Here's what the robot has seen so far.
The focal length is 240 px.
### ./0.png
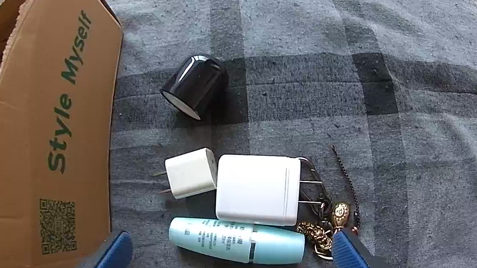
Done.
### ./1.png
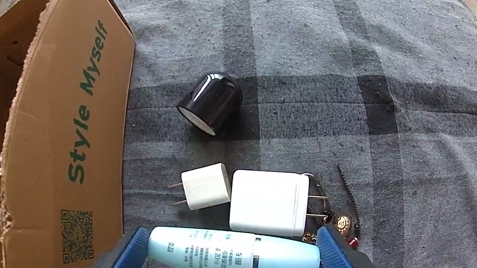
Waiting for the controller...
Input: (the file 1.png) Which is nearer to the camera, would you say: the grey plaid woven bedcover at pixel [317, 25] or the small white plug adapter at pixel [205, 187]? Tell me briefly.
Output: Going with the small white plug adapter.
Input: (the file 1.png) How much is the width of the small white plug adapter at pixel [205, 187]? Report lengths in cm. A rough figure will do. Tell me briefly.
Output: Maybe 3 centimetres.
